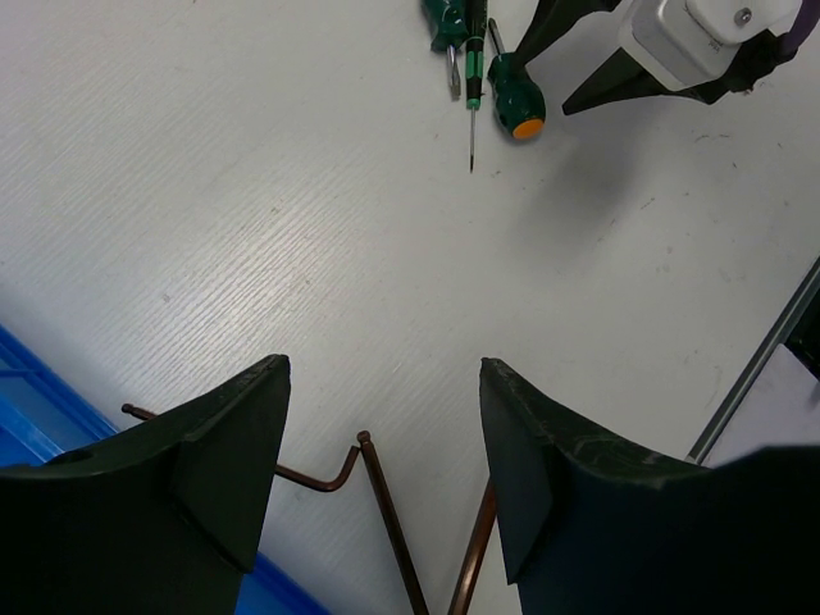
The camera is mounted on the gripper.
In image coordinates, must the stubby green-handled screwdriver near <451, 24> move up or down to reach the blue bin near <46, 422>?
Down

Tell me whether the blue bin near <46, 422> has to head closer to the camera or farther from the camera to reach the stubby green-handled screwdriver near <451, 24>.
Farther

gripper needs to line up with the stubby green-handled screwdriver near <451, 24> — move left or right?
Right

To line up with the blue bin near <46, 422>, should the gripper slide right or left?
Left

